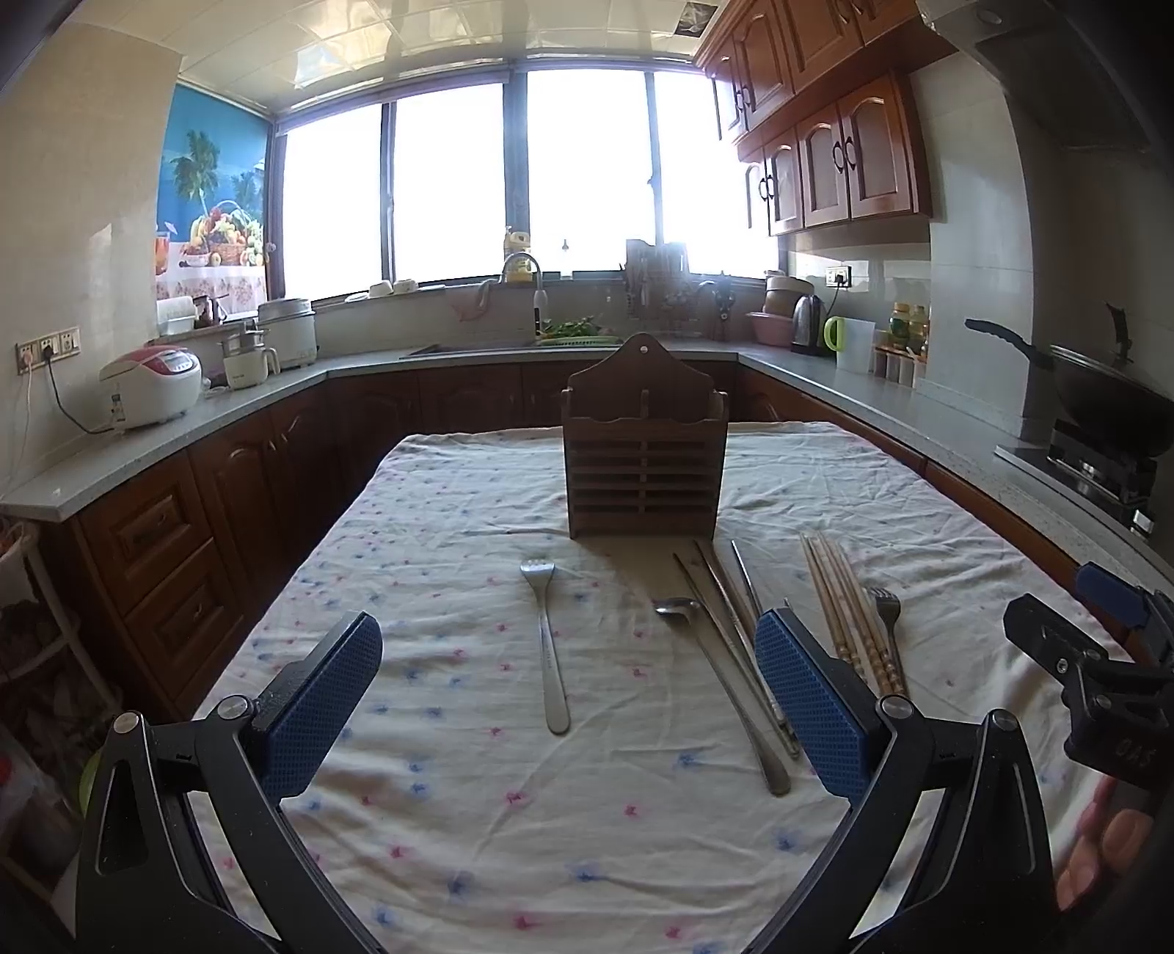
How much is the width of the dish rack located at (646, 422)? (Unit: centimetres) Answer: approximately 14.2 centimeters
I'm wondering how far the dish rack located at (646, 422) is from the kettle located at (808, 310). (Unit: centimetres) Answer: approximately 138.1 centimeters
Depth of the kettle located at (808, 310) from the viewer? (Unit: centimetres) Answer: approximately 135.9 centimeters
